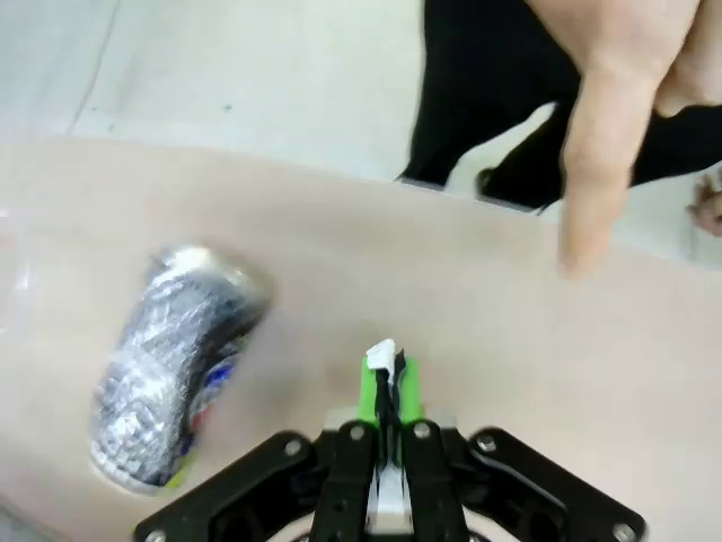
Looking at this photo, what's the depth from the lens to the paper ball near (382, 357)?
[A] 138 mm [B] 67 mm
[A]

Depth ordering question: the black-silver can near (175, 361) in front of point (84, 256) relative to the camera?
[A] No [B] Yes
[B]

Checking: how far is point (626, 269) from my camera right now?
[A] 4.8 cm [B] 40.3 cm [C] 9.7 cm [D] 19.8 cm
[D]

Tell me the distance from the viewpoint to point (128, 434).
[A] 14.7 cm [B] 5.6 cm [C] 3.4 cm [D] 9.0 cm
[A]

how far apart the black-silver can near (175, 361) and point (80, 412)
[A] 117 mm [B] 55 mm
[A]

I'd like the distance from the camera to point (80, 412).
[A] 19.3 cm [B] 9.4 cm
[A]

